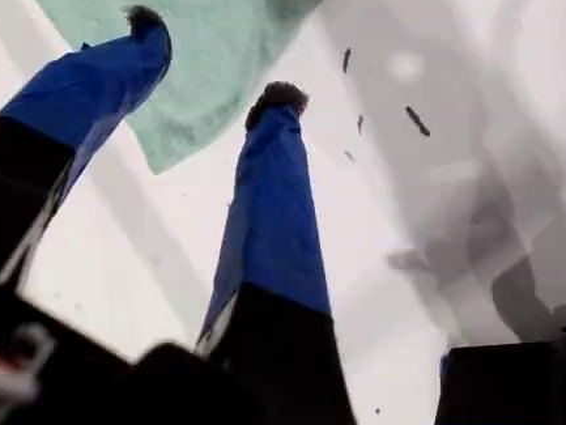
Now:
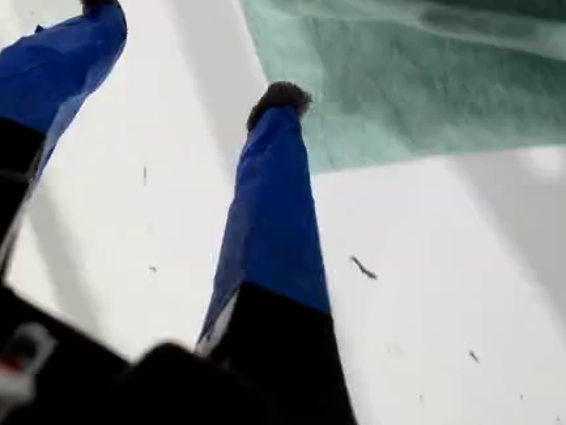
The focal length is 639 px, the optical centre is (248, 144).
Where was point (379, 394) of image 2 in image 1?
[161, 181]
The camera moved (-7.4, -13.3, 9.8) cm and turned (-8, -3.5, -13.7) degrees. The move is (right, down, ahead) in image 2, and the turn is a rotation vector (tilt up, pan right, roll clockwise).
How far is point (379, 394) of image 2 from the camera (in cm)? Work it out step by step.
Same point in image 1: (161, 181)
Lens distortion: small
Without the rotation = (161, 181) rotated by (8, 3.5, 13.7) degrees = (204, 75)
Shift in y = 75 - 394 = -319 px
Pixels from centre = 75 - 144 = -69 px
Depth = (focal length * move down - pixels from centre * move ahead) / shift = (639 * (-13.3) - (-69) * 9.8) / (-319) = (-8498.7 - (-676.2)) / (-319) = -7822.5 / (-319) = 24.5 cm
